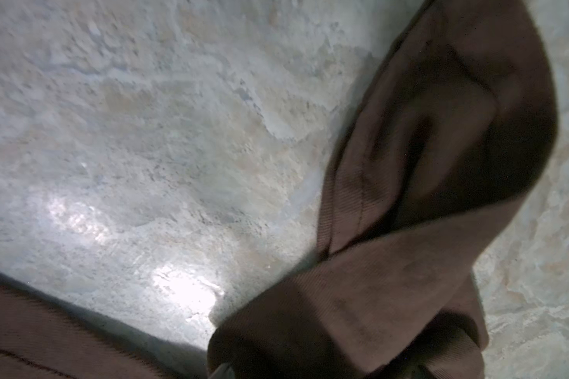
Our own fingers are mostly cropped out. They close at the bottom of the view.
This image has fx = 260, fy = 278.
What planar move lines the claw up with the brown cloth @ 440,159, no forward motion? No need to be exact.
Jog 5cm to the right and 6cm up.
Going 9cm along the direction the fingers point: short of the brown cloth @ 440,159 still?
No.
